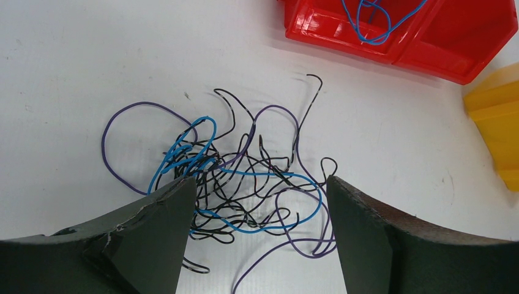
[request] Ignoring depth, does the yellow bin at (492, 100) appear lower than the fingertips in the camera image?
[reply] no
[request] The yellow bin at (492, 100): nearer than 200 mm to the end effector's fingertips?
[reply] no
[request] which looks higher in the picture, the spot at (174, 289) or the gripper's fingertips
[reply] the gripper's fingertips
